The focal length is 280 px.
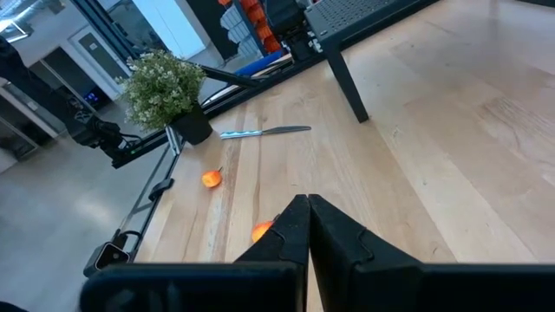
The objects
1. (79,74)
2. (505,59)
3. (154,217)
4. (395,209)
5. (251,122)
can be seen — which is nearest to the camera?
(395,209)

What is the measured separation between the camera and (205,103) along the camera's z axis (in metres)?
0.776

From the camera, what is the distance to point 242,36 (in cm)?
257.6

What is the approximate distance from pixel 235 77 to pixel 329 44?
0.388 m

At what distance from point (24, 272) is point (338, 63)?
3.547 m

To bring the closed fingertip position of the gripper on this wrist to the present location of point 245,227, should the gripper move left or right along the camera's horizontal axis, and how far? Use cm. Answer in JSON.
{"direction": "left", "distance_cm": 5.3}

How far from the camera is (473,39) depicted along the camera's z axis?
0.428 meters

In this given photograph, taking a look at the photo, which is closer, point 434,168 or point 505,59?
point 434,168

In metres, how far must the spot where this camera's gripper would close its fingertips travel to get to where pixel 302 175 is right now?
0.285

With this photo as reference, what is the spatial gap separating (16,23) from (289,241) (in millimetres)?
6032

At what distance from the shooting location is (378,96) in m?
0.440

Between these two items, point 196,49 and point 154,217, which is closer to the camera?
point 154,217

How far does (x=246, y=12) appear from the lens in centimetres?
240.3

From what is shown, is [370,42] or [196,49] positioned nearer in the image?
[370,42]

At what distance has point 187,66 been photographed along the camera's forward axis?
23.09 inches

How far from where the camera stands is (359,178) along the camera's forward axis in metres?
0.335

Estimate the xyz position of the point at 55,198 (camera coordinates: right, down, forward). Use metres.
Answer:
(-3.031, 0.558, 3.780)

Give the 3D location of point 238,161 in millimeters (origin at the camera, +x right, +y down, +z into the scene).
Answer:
(-73, 7, 510)

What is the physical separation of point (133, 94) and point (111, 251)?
29.6cm

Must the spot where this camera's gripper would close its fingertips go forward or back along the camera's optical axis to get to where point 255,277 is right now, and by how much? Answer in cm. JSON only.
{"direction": "back", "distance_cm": 7.4}

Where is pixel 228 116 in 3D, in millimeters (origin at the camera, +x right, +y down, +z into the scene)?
(-123, -103, 696)

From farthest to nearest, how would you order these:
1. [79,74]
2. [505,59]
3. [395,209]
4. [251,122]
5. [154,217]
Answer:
1. [79,74]
2. [251,122]
3. [154,217]
4. [505,59]
5. [395,209]

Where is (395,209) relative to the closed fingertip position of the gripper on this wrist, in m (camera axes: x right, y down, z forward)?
(0.107, 0.033, 0.173)

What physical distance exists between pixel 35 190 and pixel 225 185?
5507mm

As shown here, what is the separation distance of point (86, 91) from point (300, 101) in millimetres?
5365

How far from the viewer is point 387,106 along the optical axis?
412mm

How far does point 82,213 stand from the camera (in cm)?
297.8
